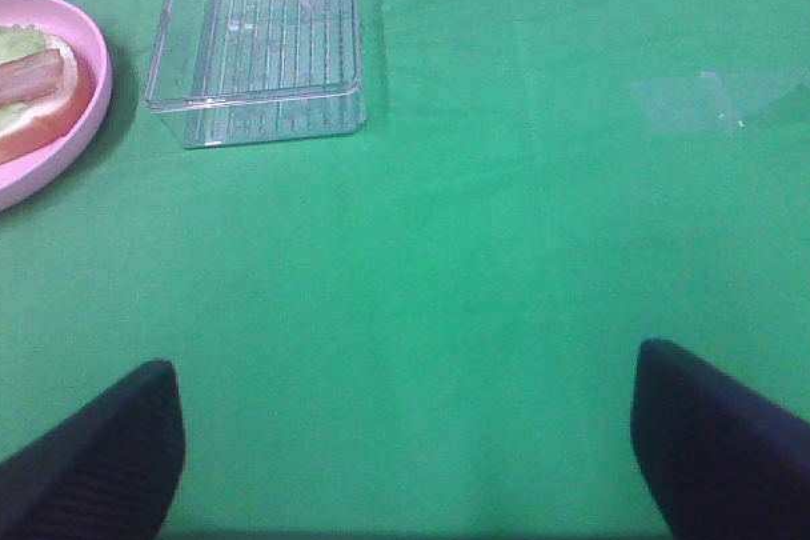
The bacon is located 16.8 in from the end effector's fingertips.
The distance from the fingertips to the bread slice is 15.9 in.
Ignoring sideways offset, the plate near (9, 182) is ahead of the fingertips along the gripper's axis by 11.2 in.
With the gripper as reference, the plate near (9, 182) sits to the left.
